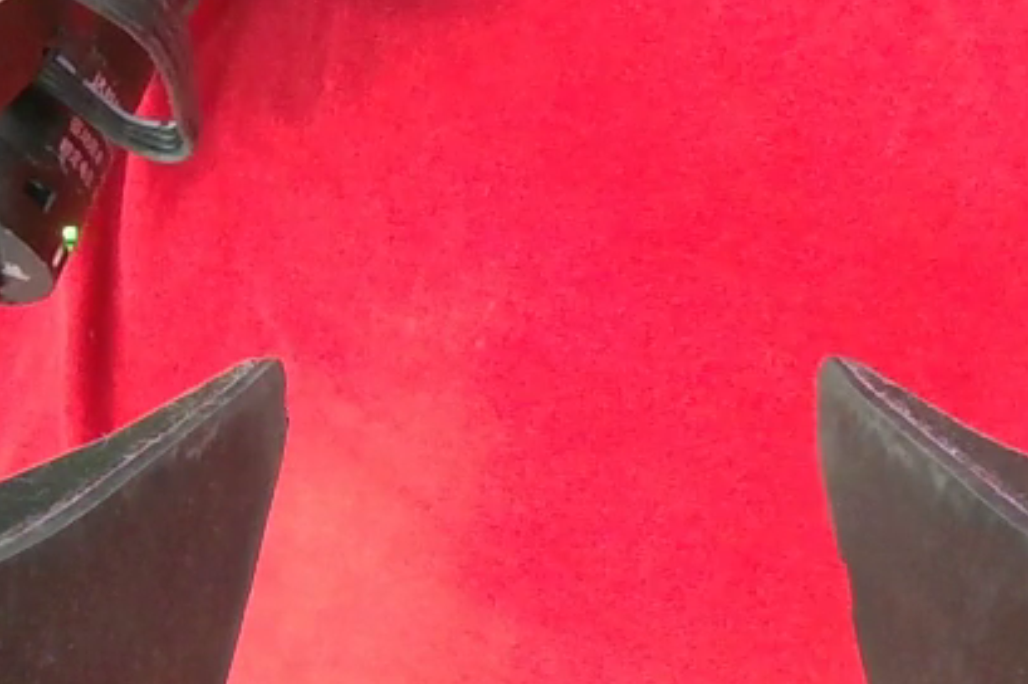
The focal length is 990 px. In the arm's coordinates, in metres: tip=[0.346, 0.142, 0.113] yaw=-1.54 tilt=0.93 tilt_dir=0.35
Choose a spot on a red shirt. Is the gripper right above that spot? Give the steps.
Red shirt: at (742, 13)
Where the gripper would land: (706, 335)
Offset right in the picture ≈ 0.008 m
Offset up in the picture ≈ 0.076 m
Picture right, in the arm's axes = (cos(yaw), sin(yaw)) = (cos(-1.54), sin(-1.54)) = (0.031, -1.000)
Picture up, in the arm's axes = (-sin(yaw), cos(yaw)) = (1.000, 0.031)
Move = offset right × picture right + offset up × picture up = 0.008 × (0.031, -1.000) + 0.076 × (1.000, 0.031) = (0.076, -0.006) m
New position = tip + move = (0.346, 0.142) + (0.076, -0.006) = (0.422, 0.136) m
Length of the move = √(0.076² + (-0.006)²) = 0.076 m
Lined up (within 0.02 m)? 0.076 ≥ 0.02, so no
